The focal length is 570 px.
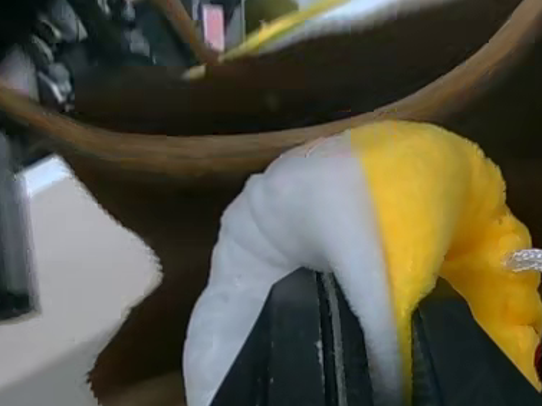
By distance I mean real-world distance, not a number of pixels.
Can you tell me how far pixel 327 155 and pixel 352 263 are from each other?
2.1 cm

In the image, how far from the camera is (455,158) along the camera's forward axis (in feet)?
0.289

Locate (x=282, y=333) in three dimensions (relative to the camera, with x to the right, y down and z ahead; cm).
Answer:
(0.1, 1.6, 6.8)

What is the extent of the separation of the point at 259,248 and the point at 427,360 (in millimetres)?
38

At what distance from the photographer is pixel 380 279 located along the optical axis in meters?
0.070

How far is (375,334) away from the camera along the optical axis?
69 mm

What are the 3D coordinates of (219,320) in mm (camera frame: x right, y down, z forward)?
(-9, 20, 98)

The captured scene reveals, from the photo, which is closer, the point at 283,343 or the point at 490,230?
the point at 283,343

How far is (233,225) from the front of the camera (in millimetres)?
103

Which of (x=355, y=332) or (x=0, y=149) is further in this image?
(x=0, y=149)

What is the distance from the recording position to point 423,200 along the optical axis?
7.7 centimetres

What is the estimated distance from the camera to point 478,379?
0.062 meters

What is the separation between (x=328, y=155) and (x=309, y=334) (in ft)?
0.097

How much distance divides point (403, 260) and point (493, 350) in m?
0.015

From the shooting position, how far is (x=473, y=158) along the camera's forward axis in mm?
96

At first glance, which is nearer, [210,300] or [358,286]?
[358,286]

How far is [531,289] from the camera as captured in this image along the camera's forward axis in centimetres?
10.2

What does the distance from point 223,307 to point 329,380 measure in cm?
3.8

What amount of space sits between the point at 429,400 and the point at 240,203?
0.051m

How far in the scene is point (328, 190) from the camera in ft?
0.262

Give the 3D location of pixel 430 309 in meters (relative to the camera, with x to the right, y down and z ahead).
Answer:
(0.020, 0.013, 0.071)
